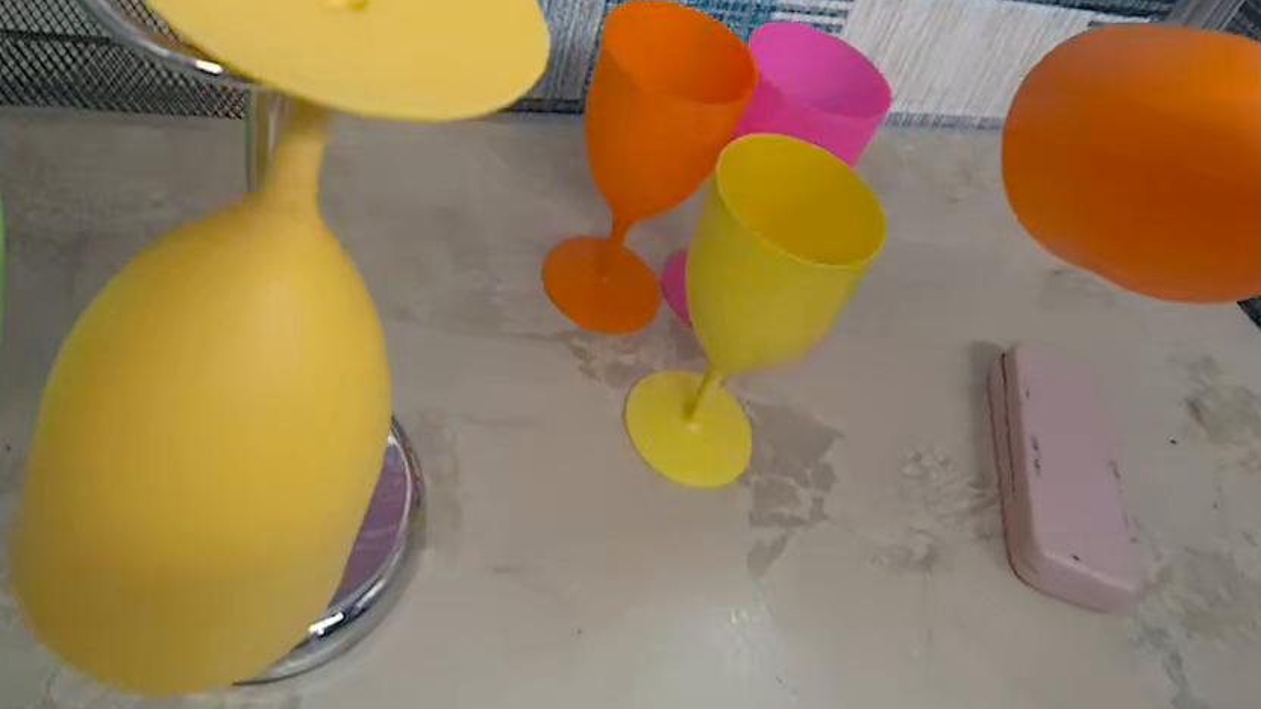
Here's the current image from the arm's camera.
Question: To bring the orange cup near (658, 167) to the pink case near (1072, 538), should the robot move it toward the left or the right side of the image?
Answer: right

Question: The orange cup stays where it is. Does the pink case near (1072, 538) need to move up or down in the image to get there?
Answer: up

